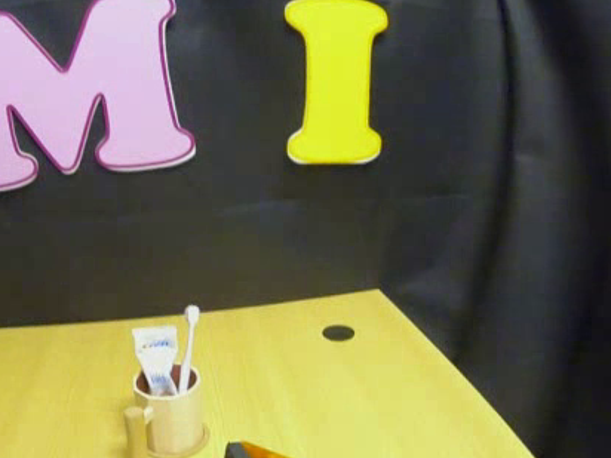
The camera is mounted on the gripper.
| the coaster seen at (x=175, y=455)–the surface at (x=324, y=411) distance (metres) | 0.20 |
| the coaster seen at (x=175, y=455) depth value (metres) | 0.49 |
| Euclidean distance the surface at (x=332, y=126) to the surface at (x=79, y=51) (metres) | 0.40 |
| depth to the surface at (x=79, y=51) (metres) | 0.57 |
